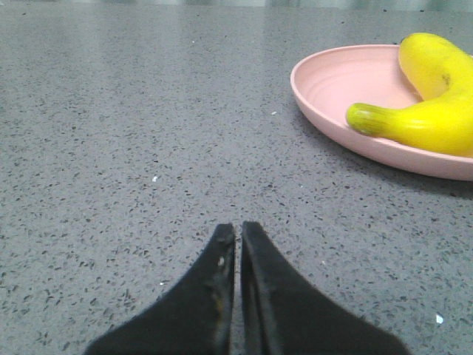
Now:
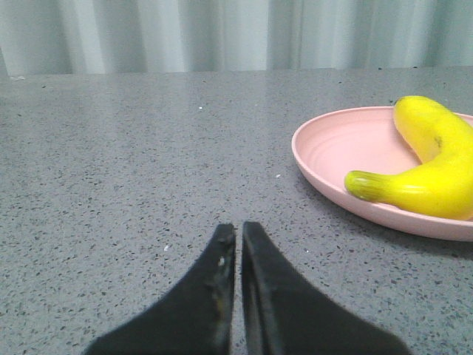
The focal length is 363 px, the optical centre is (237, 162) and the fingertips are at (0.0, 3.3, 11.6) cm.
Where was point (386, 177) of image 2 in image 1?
[391, 110]
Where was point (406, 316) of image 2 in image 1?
[401, 250]
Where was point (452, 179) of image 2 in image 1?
[461, 114]
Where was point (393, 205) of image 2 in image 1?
[396, 140]
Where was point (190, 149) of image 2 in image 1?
[181, 82]
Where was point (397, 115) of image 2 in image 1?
[402, 54]
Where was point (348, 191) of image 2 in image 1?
[349, 126]
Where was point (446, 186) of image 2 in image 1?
[454, 121]
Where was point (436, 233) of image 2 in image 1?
[437, 171]
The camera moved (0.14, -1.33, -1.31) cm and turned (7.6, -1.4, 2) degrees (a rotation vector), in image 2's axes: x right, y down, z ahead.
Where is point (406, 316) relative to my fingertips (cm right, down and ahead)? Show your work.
Same point in image 1: (401, 250)
Lens distortion: small
Corrected for the turn = (401, 250) rotated by (-7.6, 1.4, -2) degrees = (423, 298)
Parallax in y = 298 − 316 = -18 px
Pixels from centre = 298 − 162 = 136 px
Depth = (focal length × move down − pixels from centre × move ahead) ÷ parallax = (363 × (-1.33) − 136 × (-1.31)) ÷ (-18) = (-482.79 − (-178.16)) ÷ (-18) = -304.63 ÷ (-18) = 16.9 cm
Right of the camera ≈ 7.8 cm
Down from the camera ≈ 7.0 cm
Offset = (right, down, depth) − fingertips = (7.8, 7.0, 16.9) − (0.0, 3.3, 11.6) = (7.8, 3.7, 5.3) cm
Between the fingers? no
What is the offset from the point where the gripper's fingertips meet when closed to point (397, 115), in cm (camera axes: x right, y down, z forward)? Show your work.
Same point in image 1: (402, 54)
Lens distortion: small
Corrected for the turn = (402, 54) rotated by (-7.6, 1.4, -2) degrees = (405, 98)
Parallax in y = 98 − 115 = -17 px
Pixels from centre = 98 − 162 = -64 px
Depth = (focal length × move down − pixels from centre × move ahead) ÷ parallax = (363 × (-1.33) − (-64) × (-1.31)) ÷ (-17) = (-482.79 − 83.84) ÷ (-17) = -566.63 ÷ (-17) = 33.3 cm
Right of the camera = (x − centre x) × depth ÷ focal length = (397 − 237) × 33.3 ÷ 363 = 14.7 cm
Down from the camera = (y − centre y) × depth ÷ focal length = (115 − 162) × 33.3 ÷ 363 = -4.3 cm
Offset = (right, down, depth) − fingertips = (14.7, -4.3, 33.3) − (0.0, 3.3, 11.6) = (14.7, -7.6, 21.7) cm
Between the fingers? no
